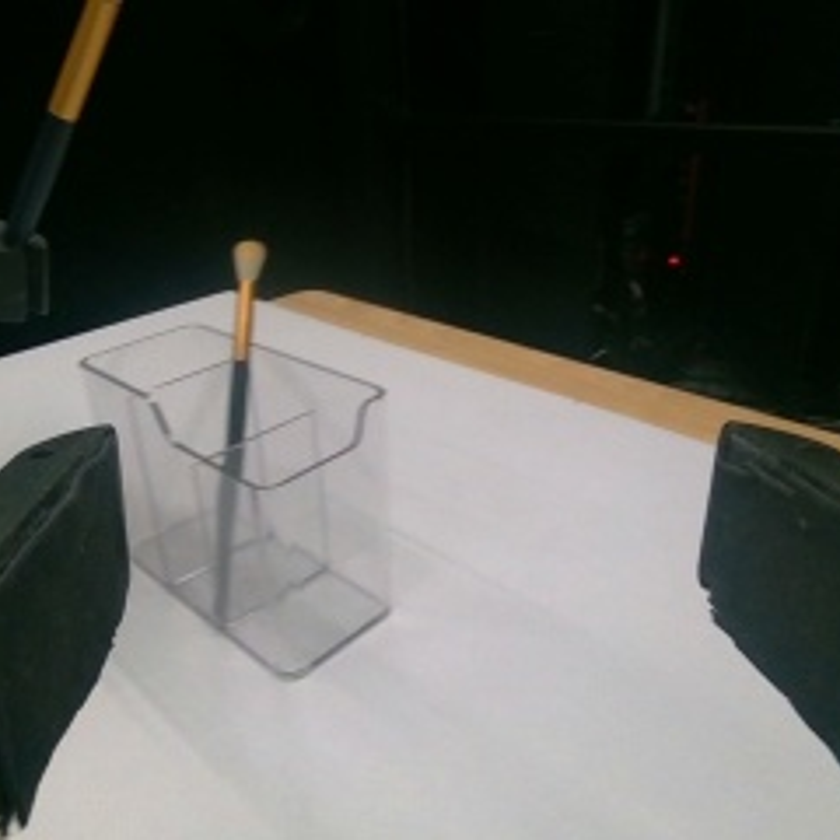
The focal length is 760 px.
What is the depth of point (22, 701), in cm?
6.6
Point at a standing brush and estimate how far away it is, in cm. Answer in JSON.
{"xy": [243, 344], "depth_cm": 32.8}
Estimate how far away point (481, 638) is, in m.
0.305
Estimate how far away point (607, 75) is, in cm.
145.7
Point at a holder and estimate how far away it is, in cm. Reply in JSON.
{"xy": [306, 509], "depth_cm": 26.5}
